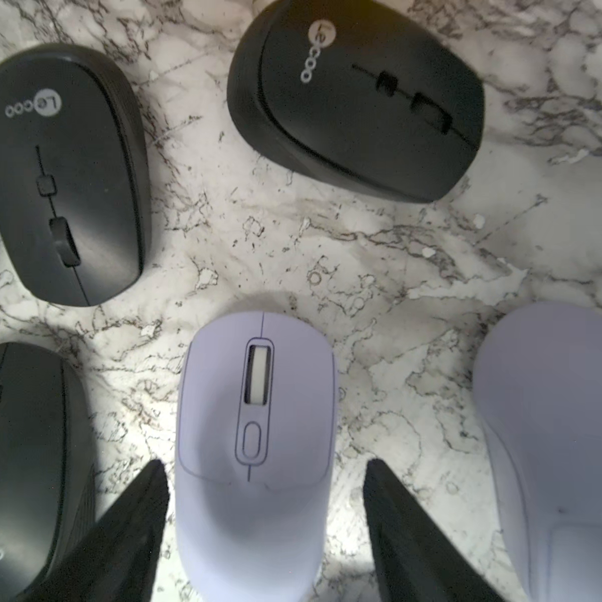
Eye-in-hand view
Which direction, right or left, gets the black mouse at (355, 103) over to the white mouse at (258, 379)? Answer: Left.
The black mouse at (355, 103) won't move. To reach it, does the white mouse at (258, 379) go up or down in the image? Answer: Up.
